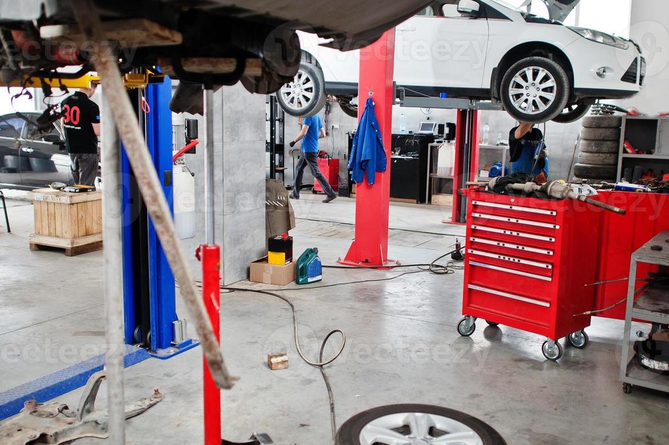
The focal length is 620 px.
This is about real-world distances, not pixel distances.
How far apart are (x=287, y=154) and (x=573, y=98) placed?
23.0ft

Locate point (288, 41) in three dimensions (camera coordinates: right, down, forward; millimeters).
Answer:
(-159, -625, 2126)

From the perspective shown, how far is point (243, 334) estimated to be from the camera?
13.4ft

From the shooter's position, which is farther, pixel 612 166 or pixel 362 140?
pixel 612 166

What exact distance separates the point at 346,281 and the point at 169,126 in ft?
7.90

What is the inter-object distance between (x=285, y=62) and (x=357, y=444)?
141cm

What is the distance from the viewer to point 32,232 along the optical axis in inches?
288

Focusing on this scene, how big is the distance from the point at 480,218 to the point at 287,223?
228cm

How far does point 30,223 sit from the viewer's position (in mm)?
8059

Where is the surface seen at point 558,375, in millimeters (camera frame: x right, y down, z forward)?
(1294, 880, 3550)

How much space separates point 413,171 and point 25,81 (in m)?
9.29

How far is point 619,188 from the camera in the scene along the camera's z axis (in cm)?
455

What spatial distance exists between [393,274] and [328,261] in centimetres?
80

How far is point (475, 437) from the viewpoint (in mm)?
2384

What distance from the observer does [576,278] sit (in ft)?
12.7

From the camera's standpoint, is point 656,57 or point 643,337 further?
point 656,57

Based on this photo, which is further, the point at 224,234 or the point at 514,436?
the point at 224,234

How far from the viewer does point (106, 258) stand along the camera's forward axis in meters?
1.40

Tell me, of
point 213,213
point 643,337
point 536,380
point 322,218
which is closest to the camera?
point 536,380

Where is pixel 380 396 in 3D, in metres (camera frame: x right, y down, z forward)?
(0.24, 0.90, 3.18)

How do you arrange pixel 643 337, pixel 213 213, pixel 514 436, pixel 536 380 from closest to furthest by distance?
pixel 514 436 < pixel 536 380 < pixel 643 337 < pixel 213 213

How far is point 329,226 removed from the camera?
8.58 meters

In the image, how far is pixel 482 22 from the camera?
593cm
